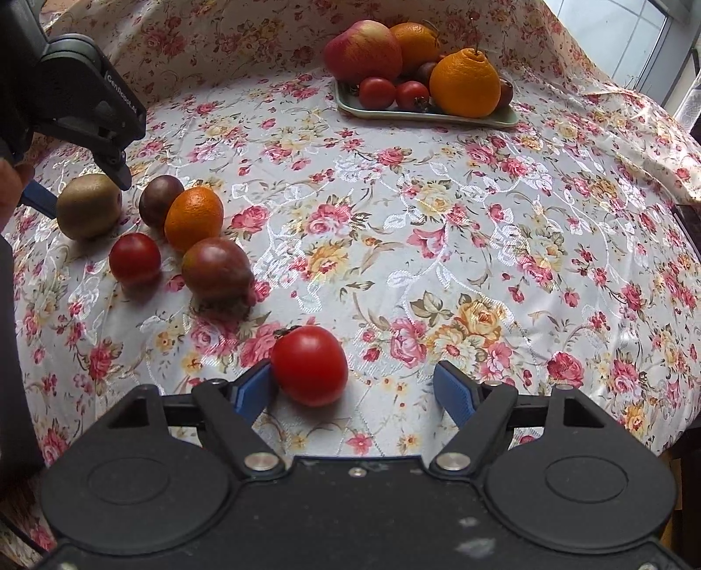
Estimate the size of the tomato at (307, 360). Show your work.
True span ≈ 3.3 cm
Edges: (299, 326), (319, 406)
Apparent span = √((319 − 299)² + (406 − 326)²) = 82 px
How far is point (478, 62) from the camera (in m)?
0.22
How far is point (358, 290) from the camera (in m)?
0.17
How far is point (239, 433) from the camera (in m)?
0.07
